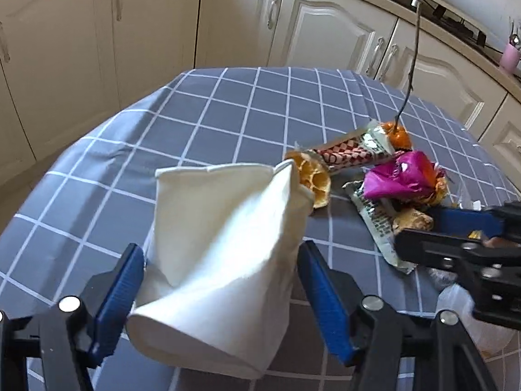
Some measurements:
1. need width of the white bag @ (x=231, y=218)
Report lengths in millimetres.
62 mm
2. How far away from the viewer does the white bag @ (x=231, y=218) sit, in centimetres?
It's roughly 12.1 cm from the lens.
